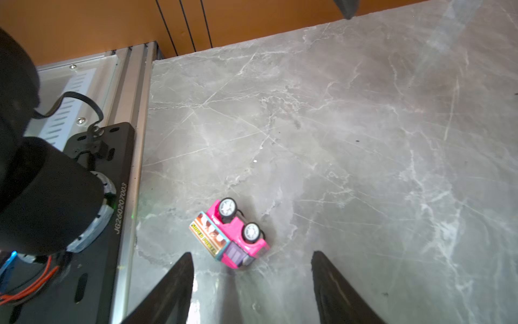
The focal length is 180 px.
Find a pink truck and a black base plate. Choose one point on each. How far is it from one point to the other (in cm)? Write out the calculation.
Pink truck: at (232, 239), depth ≈ 11.2 cm
Black base plate: at (54, 307), depth ≈ 11.8 cm
Gap in the image plane ≈ 12.5 cm
Depth gap = 11.8 - 11.2 = 0.6 cm
Straight-line distance = √(gap in the image plane² + depth gap²) = √(12.5² + 0.6²) = 12.5 cm
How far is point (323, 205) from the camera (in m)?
0.150
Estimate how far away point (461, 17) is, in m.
0.307
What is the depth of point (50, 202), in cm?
11.3
